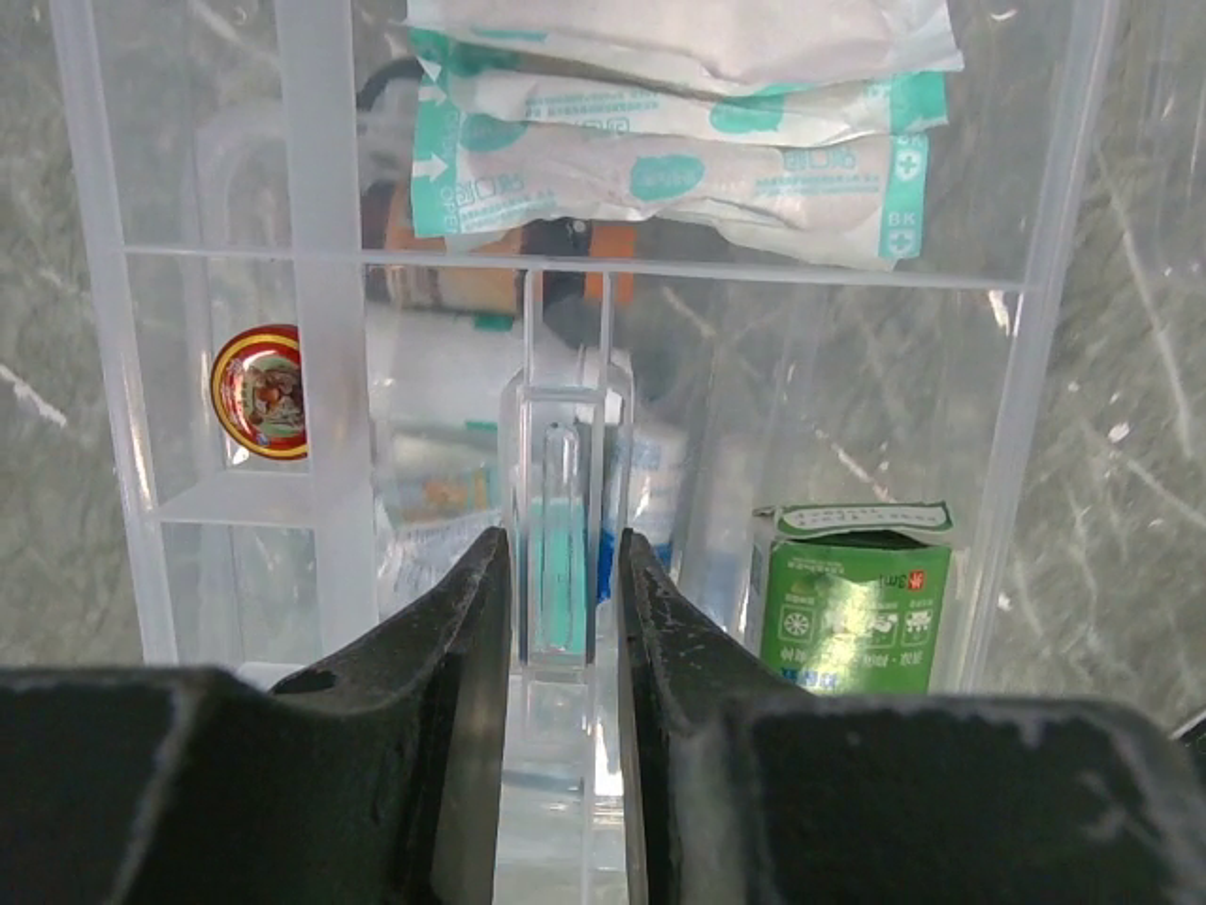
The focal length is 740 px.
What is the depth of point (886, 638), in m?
0.13
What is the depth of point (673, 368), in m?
0.31
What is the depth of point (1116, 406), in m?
0.30
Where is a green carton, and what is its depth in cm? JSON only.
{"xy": [848, 579], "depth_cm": 13.1}
